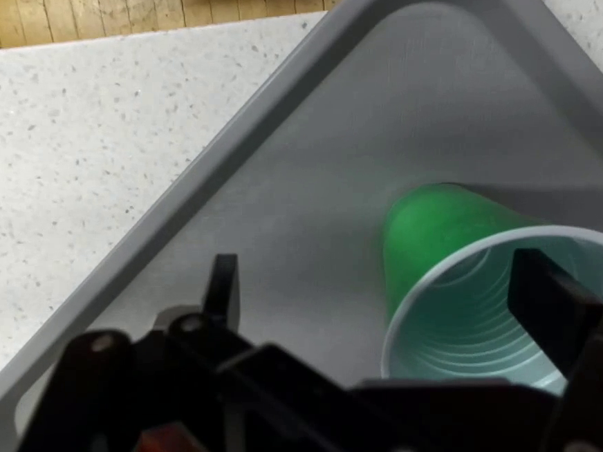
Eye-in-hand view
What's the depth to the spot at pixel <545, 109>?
~26.0 cm
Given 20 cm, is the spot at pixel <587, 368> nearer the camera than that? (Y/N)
Y
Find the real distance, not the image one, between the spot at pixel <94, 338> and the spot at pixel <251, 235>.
~18.0 cm
